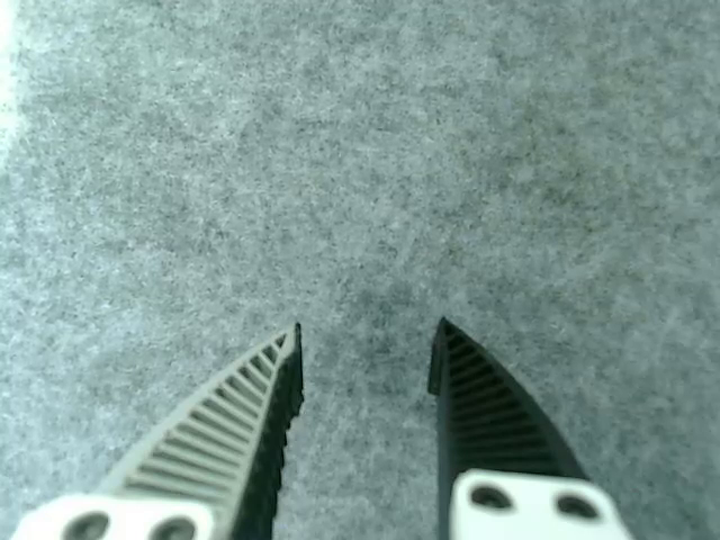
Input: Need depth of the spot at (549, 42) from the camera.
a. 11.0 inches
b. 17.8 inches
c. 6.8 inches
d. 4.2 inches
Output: c. 6.8 inches
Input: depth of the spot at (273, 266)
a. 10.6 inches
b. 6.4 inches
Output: b. 6.4 inches
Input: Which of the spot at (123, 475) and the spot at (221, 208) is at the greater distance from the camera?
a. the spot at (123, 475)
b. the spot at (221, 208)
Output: b. the spot at (221, 208)
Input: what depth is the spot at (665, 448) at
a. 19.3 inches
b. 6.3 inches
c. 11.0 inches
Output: b. 6.3 inches
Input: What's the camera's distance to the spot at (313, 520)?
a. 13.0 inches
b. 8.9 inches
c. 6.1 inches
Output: c. 6.1 inches
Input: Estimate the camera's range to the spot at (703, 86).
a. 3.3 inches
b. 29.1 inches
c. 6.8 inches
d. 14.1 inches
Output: c. 6.8 inches
